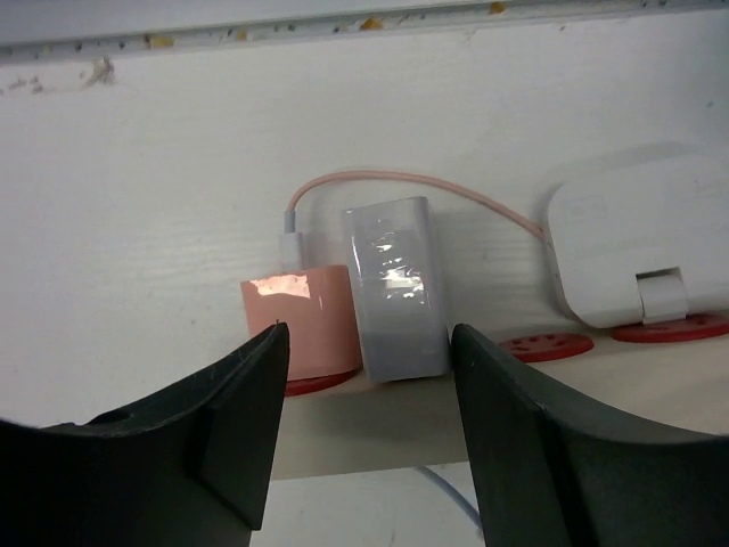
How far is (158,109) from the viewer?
20.8cm

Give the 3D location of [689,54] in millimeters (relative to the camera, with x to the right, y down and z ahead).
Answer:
(124, -89, 173)

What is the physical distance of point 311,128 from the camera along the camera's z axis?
0.198 meters

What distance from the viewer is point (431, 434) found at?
14.4cm

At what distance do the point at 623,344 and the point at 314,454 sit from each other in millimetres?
112

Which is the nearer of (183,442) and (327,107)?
(183,442)

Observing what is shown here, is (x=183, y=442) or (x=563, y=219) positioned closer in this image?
(x=183, y=442)

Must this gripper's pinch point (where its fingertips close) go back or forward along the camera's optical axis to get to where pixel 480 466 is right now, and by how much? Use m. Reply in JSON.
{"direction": "back", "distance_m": 0.040}

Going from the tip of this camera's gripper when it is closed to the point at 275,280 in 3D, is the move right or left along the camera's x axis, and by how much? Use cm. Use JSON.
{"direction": "left", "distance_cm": 3.5}

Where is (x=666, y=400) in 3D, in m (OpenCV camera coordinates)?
(0.090, 0.037, 0.136)

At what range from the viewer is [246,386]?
9.5 centimetres

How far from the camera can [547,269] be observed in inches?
7.34

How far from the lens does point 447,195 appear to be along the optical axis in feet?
0.626

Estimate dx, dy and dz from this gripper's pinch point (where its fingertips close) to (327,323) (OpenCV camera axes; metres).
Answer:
(-0.015, -0.003, 0.011)

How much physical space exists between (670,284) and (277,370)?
0.152 m

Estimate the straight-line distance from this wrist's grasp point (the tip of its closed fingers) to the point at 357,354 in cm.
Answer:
1.5

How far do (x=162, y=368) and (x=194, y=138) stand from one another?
11.1 cm

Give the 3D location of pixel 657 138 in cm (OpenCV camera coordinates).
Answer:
(11.3, -5.7, 17.7)

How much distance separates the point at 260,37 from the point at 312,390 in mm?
159

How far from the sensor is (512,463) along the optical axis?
3.42 inches

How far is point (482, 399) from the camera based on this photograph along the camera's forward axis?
10.9cm

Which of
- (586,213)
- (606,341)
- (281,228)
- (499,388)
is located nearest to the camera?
(499,388)

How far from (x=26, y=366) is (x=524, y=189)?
25.8 centimetres

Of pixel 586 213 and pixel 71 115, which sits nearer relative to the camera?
pixel 586 213

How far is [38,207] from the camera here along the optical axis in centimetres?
22.1

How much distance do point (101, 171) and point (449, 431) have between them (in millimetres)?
199

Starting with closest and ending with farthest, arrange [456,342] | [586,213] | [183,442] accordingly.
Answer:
[183,442]
[456,342]
[586,213]
